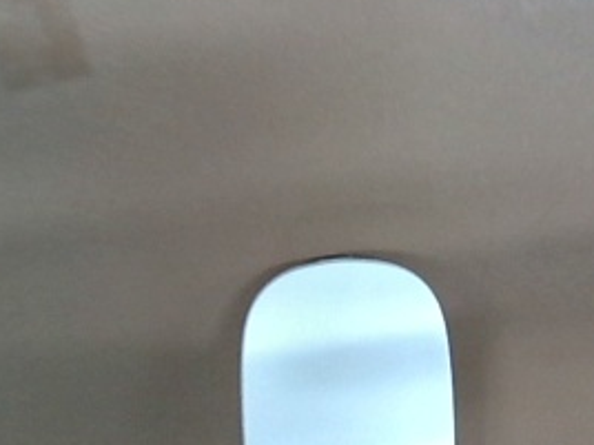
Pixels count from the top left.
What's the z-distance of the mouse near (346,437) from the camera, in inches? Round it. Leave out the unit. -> 10
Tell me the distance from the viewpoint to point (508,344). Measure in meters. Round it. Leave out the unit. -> 0.25
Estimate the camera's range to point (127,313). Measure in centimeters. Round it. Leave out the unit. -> 25
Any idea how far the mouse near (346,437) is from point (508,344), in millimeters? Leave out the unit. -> 55
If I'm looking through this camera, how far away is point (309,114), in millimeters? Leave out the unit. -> 236
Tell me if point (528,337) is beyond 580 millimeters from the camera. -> Nope.
